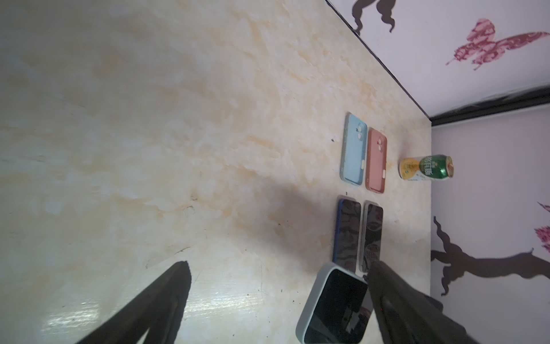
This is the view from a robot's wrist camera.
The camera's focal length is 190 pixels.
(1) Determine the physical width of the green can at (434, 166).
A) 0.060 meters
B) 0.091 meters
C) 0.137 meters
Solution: A
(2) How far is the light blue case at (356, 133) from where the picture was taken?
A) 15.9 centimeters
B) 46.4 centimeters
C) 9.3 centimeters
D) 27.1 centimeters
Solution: B
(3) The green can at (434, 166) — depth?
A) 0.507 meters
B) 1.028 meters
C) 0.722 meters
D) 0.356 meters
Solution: A
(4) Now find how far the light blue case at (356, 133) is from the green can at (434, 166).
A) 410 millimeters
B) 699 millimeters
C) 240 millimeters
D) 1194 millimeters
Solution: C
